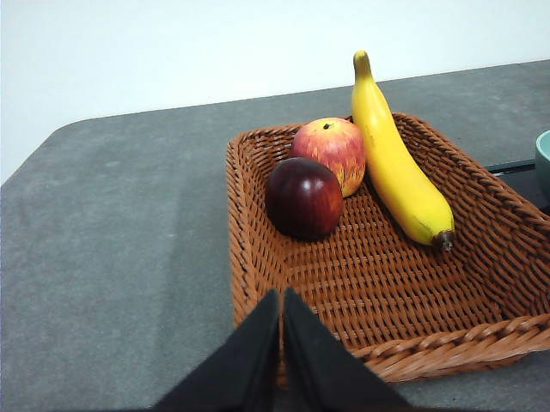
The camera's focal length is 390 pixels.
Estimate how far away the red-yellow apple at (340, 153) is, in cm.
35.9
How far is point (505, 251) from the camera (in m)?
0.255
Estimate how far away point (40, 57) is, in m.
0.613
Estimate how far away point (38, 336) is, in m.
0.272
